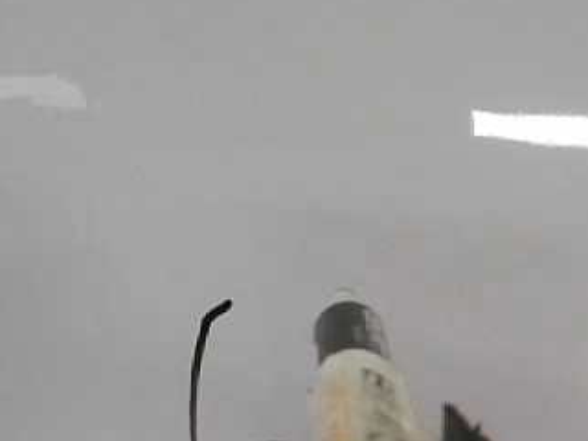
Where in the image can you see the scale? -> not in frame
